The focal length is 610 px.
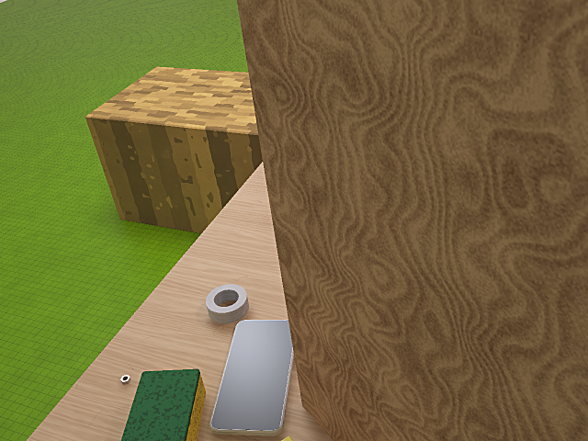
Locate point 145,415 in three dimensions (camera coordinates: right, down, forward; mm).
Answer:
(-149, 197, 613)

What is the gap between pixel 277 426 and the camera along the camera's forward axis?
0.621 meters

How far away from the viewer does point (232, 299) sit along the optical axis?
79.5cm

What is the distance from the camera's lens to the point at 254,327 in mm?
740

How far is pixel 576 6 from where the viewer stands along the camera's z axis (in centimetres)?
20.5

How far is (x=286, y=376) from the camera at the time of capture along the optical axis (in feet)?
2.208

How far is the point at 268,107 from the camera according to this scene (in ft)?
1.399

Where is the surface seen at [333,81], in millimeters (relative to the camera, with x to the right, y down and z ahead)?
(22, -80, 347)

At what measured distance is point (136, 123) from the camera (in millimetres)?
1982

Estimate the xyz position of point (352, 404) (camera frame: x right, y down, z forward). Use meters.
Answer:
(0.051, 0.161, 0.527)

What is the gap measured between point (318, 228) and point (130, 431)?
0.313 m

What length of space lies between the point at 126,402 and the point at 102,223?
1.718 meters

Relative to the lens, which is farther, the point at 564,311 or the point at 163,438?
the point at 163,438

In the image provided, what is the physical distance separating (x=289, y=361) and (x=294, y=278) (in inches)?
8.03

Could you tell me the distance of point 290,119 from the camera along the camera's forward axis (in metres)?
0.407

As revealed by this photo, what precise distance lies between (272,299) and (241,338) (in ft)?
0.268

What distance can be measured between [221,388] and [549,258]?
0.480m

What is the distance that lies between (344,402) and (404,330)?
0.172 m

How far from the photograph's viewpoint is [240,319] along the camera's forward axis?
2.511 feet
